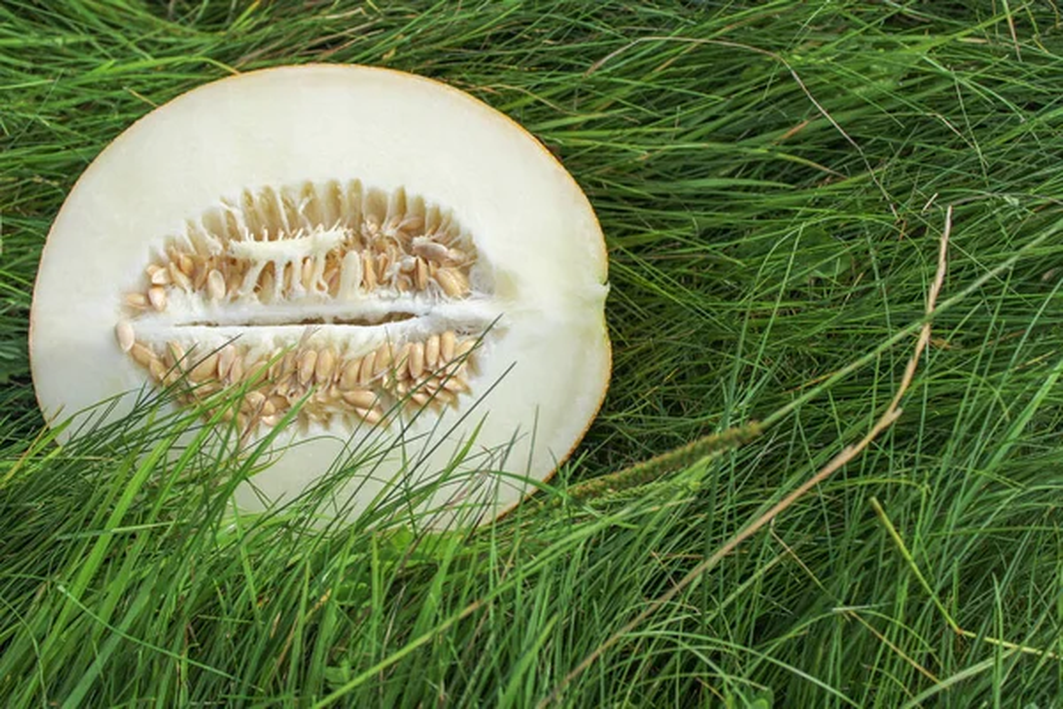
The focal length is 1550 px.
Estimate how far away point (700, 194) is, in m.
0.544
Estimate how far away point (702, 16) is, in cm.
54.1
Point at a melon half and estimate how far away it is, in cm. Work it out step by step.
Position in the image: (333, 284)
Edges: (52, 231), (605, 337)
Span in the image = √((605 - 52)² + (337 - 231)²) = 563 px
True span ≈ 17.3 cm
Distance = focal length × true span / span in the image = 1550 × 17.3 / 563 = 47.6 cm
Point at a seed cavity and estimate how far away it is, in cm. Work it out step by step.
Position in the image: (296, 277)
Edges: (123, 312), (491, 291)
Span in the image = √((491 - 123)² + (312 - 291)²) = 369 px
True span ≈ 11.4 cm
Distance = focal length × true span / span in the image = 1550 × 11.4 / 369 = 47.9 cm
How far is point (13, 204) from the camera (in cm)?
53.8
